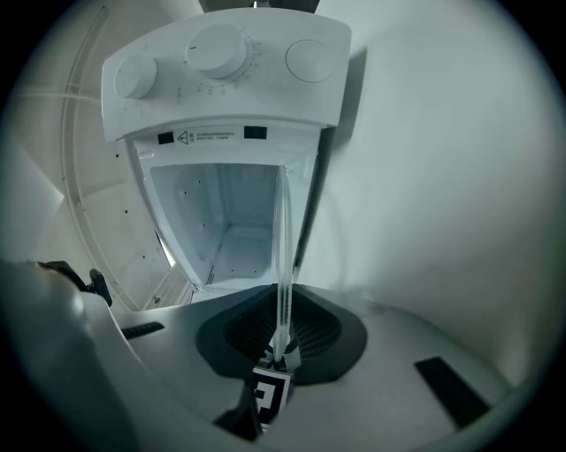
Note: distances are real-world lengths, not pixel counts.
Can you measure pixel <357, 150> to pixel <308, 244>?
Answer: approximately 15.5 cm
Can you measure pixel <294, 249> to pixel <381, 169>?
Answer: approximately 17.0 cm
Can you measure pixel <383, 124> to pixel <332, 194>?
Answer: approximately 8.5 cm
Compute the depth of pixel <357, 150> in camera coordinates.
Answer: approximately 9.3 cm
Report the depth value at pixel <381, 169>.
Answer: approximately 7.0 cm
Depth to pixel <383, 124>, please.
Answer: approximately 6.1 cm
